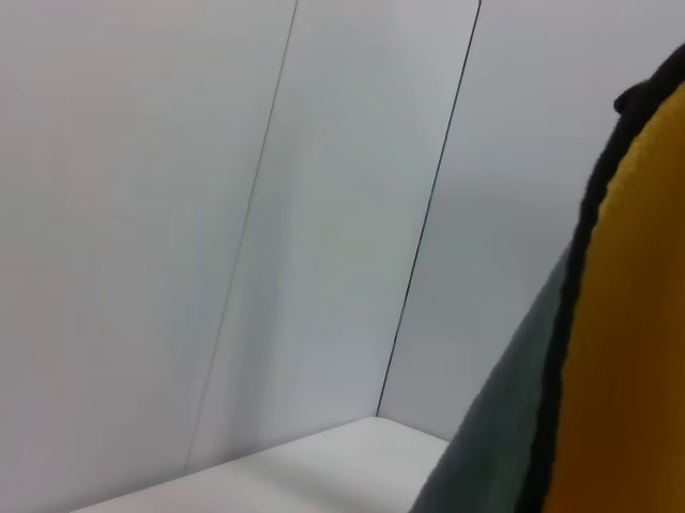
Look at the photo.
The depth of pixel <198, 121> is 50 centimeters.
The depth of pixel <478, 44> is 90 centimeters.
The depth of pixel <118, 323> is 49 centimeters.
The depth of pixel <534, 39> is 87 centimeters.
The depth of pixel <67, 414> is 47 centimeters.
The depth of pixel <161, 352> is 53 centimeters.
